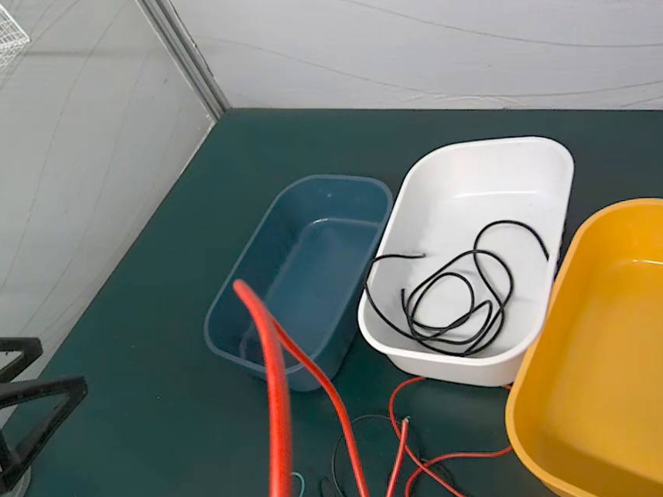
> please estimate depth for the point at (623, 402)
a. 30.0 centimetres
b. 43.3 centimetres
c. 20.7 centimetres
b
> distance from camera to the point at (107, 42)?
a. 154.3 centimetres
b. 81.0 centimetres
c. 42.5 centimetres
b
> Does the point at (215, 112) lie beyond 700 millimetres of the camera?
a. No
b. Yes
b
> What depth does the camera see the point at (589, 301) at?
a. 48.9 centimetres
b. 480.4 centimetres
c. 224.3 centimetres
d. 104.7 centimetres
a
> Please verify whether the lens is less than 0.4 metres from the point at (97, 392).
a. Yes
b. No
b
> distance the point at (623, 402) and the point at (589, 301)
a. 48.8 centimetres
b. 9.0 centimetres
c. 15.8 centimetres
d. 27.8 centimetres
b
